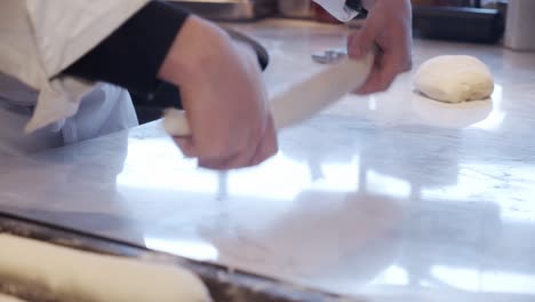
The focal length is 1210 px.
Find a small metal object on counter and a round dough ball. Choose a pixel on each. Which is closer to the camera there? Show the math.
Small metal object on counter: at (329, 56), depth ≈ 213.3 cm
Round dough ball: at (454, 79), depth ≈ 185.9 cm
Compare the depths: 185.9 < 213.3
Closer: round dough ball
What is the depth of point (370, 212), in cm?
141.8
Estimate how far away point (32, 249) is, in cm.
128.3
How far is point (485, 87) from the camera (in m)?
1.86
